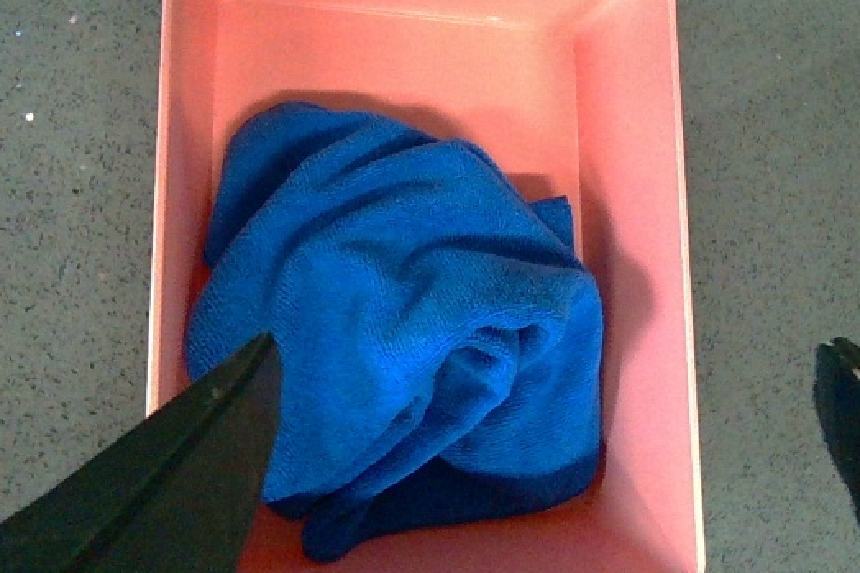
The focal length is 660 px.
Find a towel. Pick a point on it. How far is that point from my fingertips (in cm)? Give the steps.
Where the fingertips would meet: pixel (535, 355), depth ~ 10.0 cm
Towel: pixel (427, 299), depth ~ 31.4 cm
Ahead = object depth - fingertip depth = 31.4 - 10.0 = 21.4 cm
Right of the fingertips ~ -3.5 cm
Down from the fingertips ~ 2.1 cm
Straight-line distance = sqrt(ahead**2 + right**2 + down**2) = sqrt(21.4**2 + (-3.5)**2 + 2.1**2) = 21.8 cm
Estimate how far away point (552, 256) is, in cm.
36.2
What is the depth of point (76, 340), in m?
0.331
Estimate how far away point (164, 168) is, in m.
0.260
